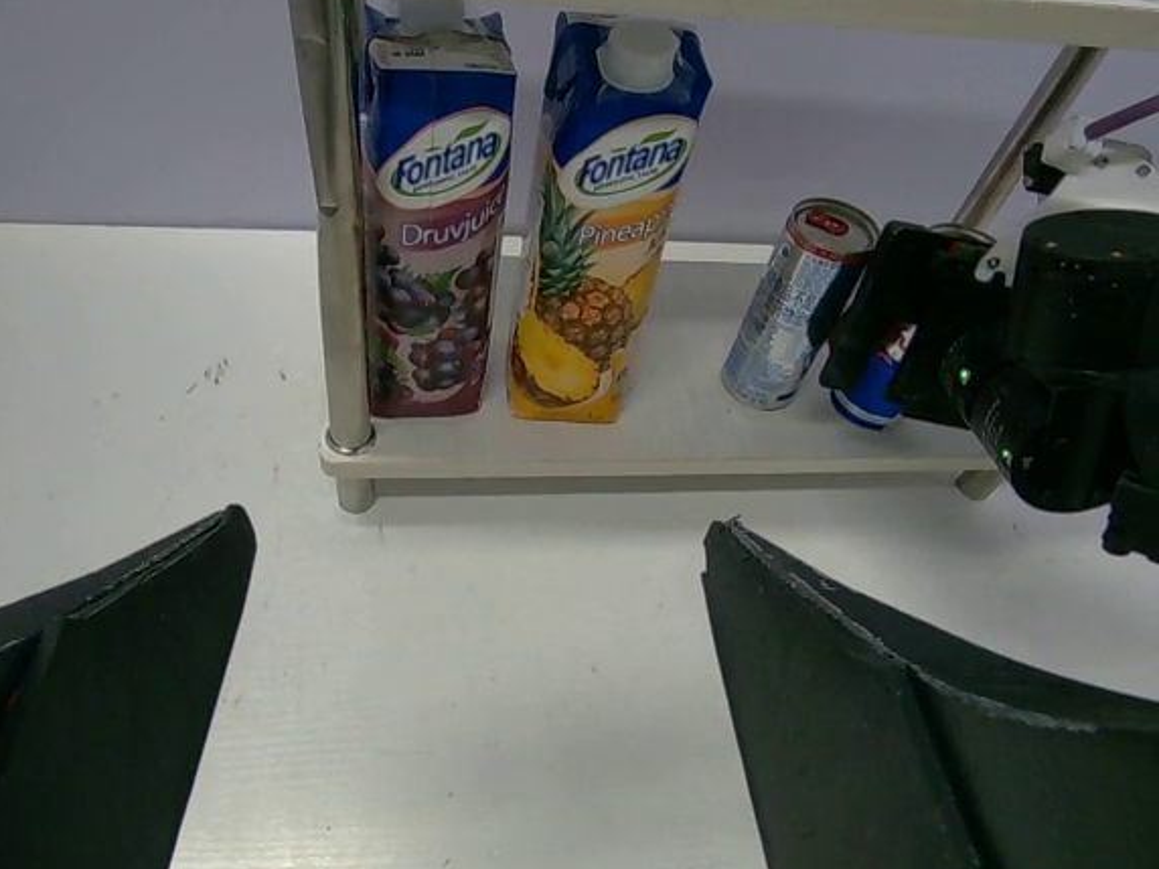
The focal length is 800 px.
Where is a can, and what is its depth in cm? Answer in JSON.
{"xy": [827, 242], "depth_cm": 43.9}
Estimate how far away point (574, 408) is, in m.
0.494
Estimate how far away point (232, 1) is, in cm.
55.7
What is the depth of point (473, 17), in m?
0.343
